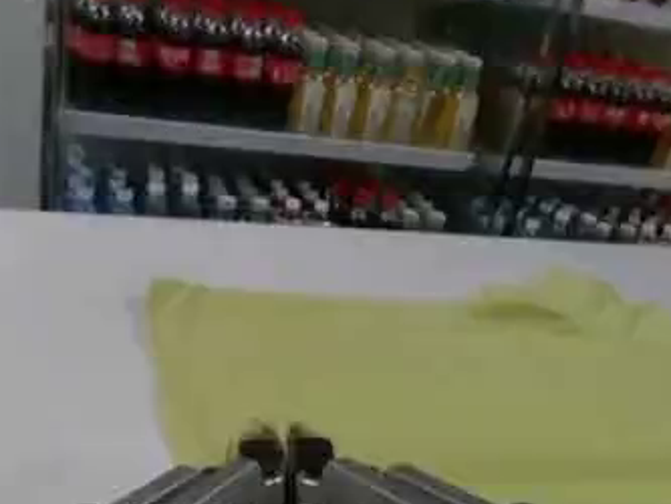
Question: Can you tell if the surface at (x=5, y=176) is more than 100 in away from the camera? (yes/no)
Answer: no

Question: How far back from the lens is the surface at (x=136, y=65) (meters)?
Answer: Close to 1.216 m.

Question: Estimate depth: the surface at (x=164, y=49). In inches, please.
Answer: The surface at (x=164, y=49) sits about 48.7 in away.

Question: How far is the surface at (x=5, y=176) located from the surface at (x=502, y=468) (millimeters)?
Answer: They're about 1720 mm apart.

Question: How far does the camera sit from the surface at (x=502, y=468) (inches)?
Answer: It's about 13.6 in away.

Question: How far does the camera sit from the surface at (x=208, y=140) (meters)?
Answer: That's 1.299 m.

